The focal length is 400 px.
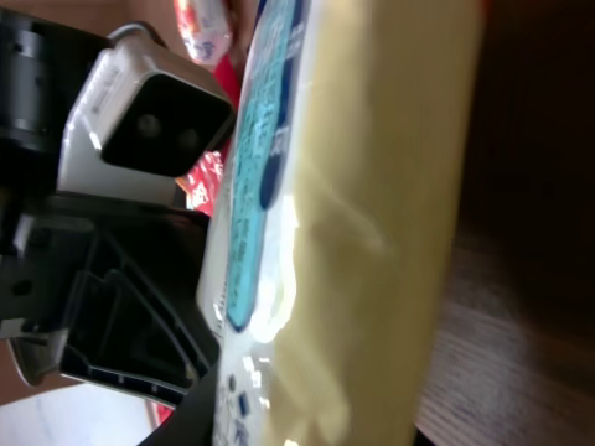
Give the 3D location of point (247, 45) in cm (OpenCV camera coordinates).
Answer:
(-3.2, -11.3, 25.4)

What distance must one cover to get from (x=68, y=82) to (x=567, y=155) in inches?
7.87

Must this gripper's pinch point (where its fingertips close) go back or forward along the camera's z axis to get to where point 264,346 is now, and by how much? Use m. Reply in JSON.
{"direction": "back", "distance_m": 0.033}

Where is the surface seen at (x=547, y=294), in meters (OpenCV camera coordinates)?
(0.065, 0.019, 0.106)

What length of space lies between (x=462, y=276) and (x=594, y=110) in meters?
0.06

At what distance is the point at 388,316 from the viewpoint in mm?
62

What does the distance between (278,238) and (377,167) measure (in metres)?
0.02

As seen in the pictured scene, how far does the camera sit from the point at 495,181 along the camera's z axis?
0.11 meters

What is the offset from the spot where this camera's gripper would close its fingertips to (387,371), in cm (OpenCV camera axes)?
(1.6, -1.2, -3.3)

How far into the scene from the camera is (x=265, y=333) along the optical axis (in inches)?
2.46

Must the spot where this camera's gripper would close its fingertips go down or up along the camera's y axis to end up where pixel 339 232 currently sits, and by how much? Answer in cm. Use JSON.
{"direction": "up", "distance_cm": 3.3}

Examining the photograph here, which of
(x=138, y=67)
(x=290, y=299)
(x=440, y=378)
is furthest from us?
(x=440, y=378)

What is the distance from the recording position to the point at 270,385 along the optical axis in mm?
60

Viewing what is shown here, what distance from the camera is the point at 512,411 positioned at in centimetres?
12.6

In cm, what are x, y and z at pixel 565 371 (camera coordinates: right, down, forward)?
(7.0, 3.9, 10.6)

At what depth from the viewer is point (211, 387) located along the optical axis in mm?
71

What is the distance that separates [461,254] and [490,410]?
5.4 cm

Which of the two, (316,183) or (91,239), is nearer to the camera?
(316,183)

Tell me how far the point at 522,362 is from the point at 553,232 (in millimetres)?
43

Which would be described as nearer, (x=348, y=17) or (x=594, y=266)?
(x=348, y=17)

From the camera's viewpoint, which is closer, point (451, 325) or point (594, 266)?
point (594, 266)

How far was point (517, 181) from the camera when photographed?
0.349 ft

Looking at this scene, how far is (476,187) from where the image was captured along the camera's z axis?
0.12 metres

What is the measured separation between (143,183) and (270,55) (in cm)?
11.0

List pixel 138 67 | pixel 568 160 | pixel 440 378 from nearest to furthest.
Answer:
1. pixel 568 160
2. pixel 138 67
3. pixel 440 378

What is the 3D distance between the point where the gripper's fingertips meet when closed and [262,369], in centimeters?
3.5

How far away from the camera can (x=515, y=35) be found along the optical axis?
9.8cm
